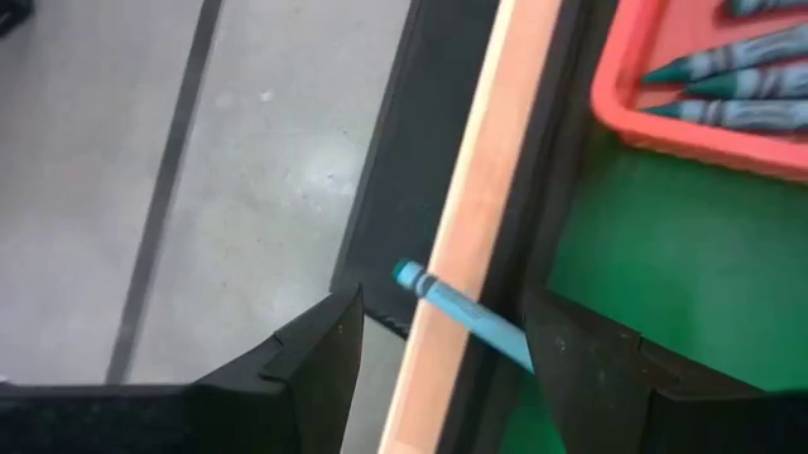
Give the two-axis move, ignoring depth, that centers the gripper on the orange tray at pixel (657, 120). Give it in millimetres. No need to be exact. right: 45, then up: 48
